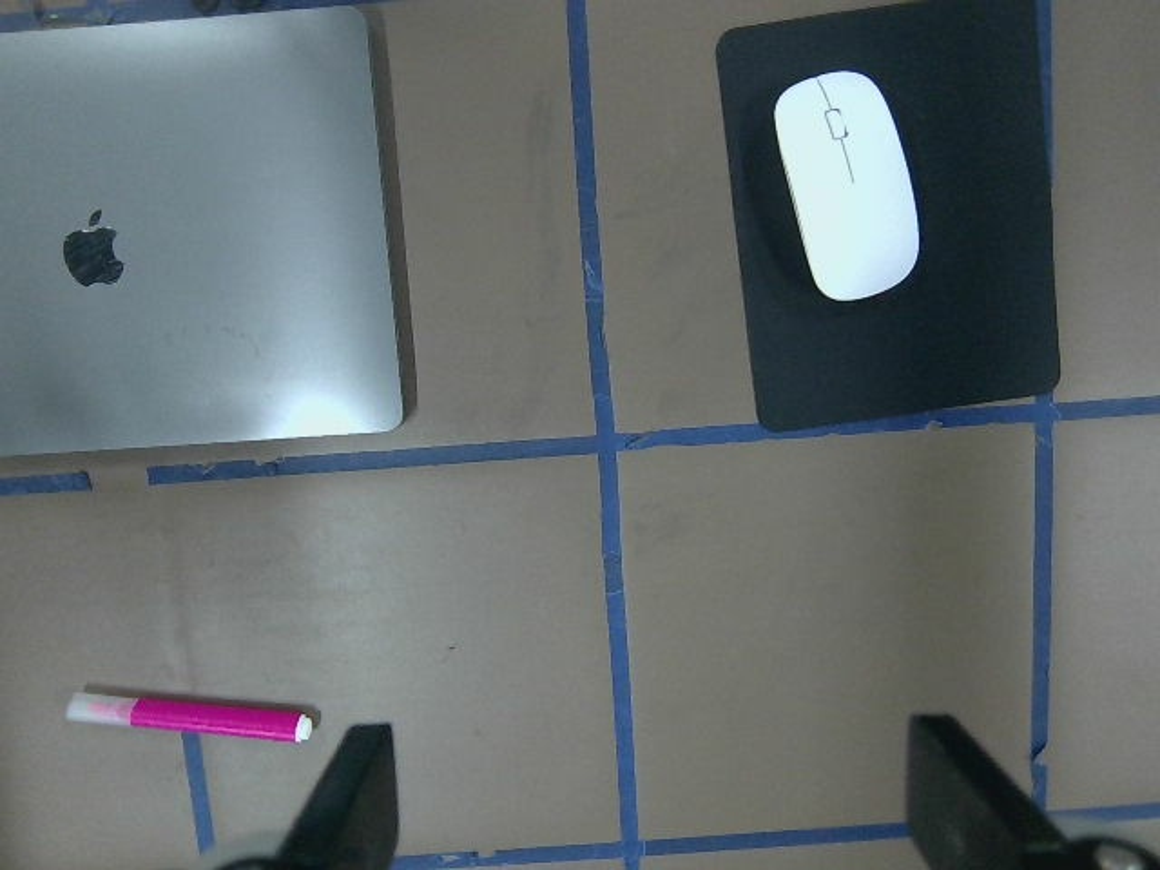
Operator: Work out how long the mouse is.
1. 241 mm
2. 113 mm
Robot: 2. 113 mm
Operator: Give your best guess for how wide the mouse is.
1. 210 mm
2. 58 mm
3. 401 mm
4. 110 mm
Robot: 2. 58 mm
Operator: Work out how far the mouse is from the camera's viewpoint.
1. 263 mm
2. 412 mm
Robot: 2. 412 mm
